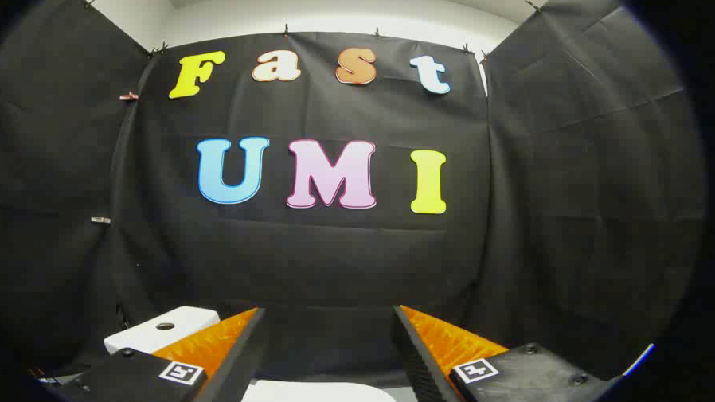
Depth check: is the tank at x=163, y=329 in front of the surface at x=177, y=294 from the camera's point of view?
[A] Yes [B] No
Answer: A
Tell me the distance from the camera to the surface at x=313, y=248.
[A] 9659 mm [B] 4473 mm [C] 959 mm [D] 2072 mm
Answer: C
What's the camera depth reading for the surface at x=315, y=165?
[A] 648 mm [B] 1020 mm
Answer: B
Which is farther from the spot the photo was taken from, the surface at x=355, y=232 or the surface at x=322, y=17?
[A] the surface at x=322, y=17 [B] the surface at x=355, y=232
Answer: A
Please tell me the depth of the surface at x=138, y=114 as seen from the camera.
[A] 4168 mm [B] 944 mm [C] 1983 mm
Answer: B
